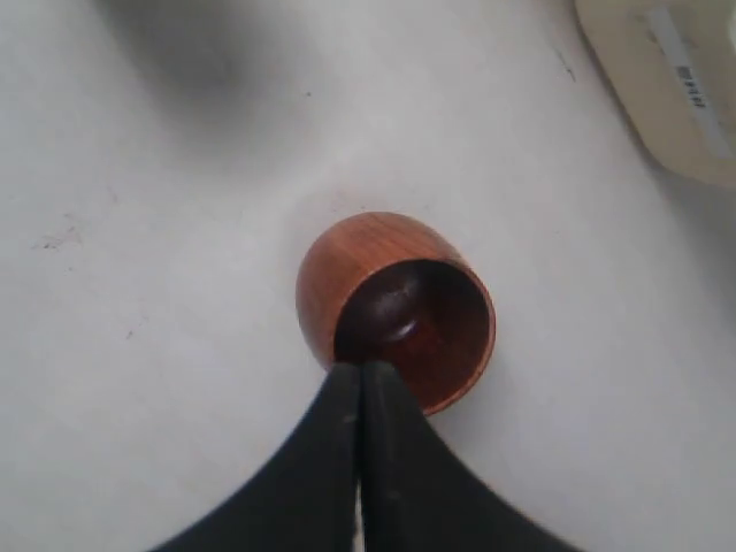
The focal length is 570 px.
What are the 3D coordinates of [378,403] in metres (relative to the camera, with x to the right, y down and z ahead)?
(0.002, 0.026, 0.097)

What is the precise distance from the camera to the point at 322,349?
0.690ft

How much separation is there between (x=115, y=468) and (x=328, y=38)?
22.0 centimetres

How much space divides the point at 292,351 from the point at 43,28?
170 mm

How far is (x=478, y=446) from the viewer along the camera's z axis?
0.320 metres

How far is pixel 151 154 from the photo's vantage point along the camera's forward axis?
23.9 centimetres

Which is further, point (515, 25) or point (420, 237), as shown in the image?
point (515, 25)

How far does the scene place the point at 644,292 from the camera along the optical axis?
12.68 inches

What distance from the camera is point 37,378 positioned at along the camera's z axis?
24.9 centimetres

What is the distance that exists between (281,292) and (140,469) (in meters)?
0.108

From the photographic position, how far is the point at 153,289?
9.92 inches

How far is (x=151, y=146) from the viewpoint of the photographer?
238 millimetres

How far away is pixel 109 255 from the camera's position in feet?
0.801

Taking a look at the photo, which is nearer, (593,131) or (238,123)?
(238,123)

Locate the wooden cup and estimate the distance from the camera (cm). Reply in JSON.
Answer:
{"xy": [397, 304], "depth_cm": 26.7}

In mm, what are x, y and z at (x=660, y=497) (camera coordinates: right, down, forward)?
(188, 157, 366)

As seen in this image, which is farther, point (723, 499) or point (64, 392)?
point (723, 499)
